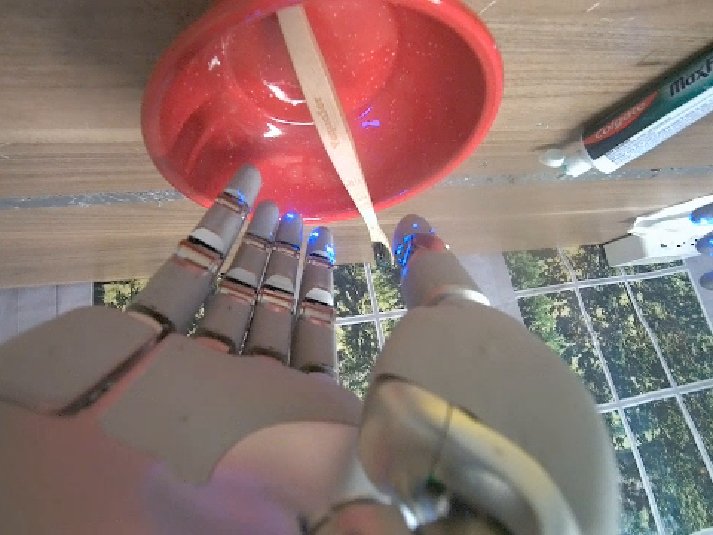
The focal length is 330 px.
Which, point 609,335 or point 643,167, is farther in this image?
point 609,335

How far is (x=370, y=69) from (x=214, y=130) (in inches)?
3.64

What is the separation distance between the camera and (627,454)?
0.597 meters

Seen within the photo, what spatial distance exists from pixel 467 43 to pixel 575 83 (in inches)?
6.34

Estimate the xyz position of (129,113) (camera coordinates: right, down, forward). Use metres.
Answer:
(-0.138, -0.086, 0.189)

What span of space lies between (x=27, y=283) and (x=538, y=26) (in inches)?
24.96

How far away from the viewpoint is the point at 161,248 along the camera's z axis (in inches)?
15.31

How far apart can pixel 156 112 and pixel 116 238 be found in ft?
0.965

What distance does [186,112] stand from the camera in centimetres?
15.2

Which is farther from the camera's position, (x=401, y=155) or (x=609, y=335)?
(x=609, y=335)

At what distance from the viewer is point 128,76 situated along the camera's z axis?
0.546 feet

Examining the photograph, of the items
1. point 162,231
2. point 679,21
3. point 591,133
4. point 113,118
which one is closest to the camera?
point 113,118

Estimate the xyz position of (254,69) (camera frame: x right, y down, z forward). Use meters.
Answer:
(-0.055, -0.098, 0.175)

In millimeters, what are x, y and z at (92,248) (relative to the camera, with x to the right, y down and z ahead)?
(-311, -20, 356)

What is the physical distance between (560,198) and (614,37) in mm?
249

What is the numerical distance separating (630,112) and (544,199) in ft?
0.578

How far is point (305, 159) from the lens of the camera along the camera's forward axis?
0.738 ft

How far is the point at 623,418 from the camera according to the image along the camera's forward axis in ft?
2.018

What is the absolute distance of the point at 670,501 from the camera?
59.1 centimetres

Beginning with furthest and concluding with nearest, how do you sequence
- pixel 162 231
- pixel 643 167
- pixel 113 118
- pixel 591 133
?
pixel 643 167 → pixel 162 231 → pixel 591 133 → pixel 113 118

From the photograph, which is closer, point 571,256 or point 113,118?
point 113,118

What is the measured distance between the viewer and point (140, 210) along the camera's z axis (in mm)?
292

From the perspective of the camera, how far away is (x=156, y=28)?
0.486 feet
